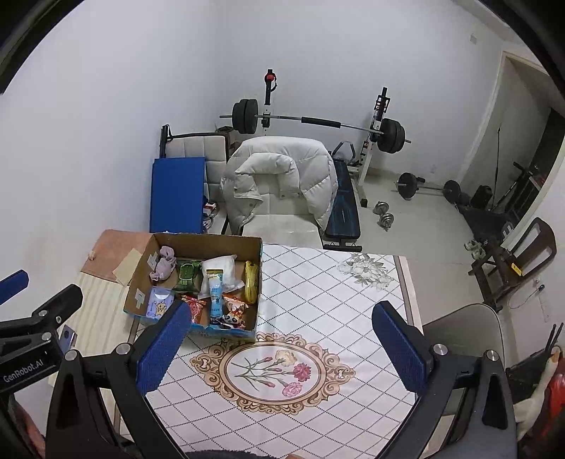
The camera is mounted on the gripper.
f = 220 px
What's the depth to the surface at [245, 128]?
57.0 inches
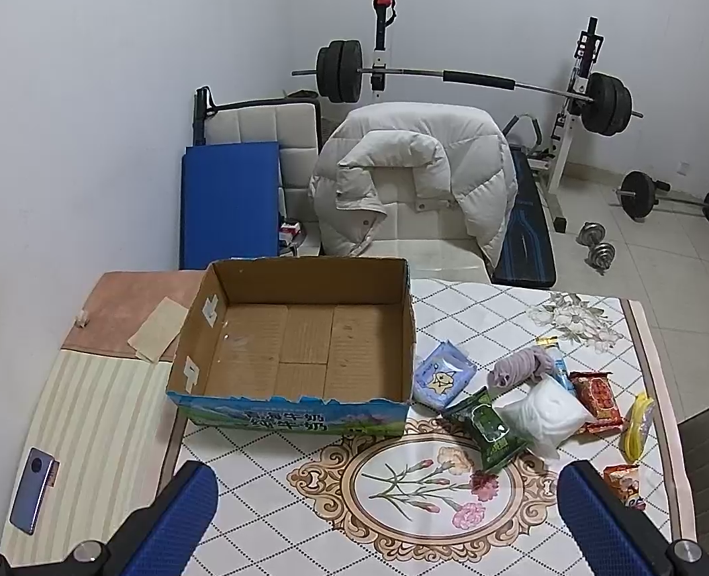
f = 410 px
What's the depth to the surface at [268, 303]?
25.4 inches
